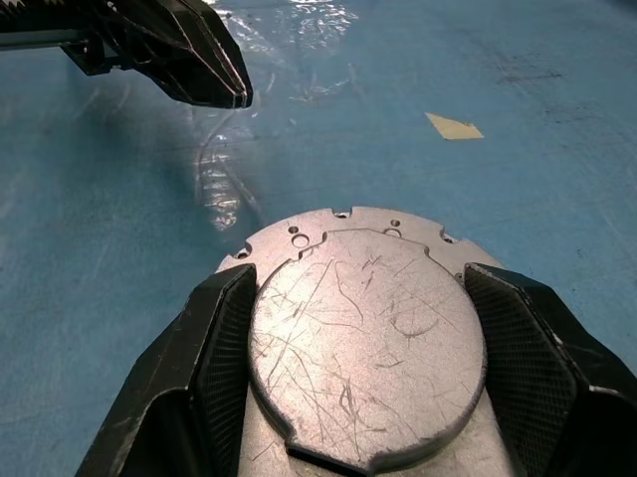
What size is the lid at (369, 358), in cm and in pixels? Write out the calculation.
Real size ≈ 5.1 cm
Endpoints: (297, 258), (434, 449)
Apparent size = sqrt((434 - 297)^2 + (449 - 258)^2) = 235 px
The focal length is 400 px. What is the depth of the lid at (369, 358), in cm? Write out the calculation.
Distance from the camera = focal length * real size / apparent size = 400 * 5.1 / 235 = 8.7 cm
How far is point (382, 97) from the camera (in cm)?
25.6
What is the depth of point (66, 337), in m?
0.138
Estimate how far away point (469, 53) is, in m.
0.305
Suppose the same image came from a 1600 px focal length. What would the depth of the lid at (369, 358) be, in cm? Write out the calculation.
Distance from the camera = focal length * real size / apparent size = 1600 * 5.1 / 235 = 34.7 cm
